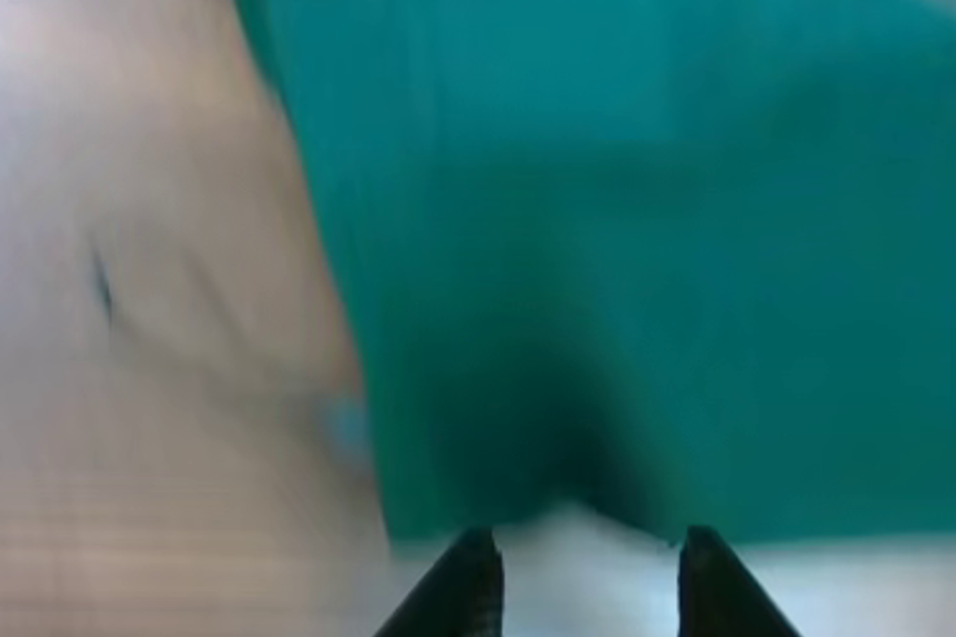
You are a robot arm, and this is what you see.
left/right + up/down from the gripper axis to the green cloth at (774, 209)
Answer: To center the green cloth at (774, 209) on the tool axis, the gripper moves 72 millimeters to the right and 51 millimeters down.
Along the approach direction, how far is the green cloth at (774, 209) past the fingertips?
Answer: For the fingertips to be even with the green cloth, the arm must advance 240 millimeters.
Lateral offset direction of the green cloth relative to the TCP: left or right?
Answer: From the hand's current position, the green cloth is to the right.
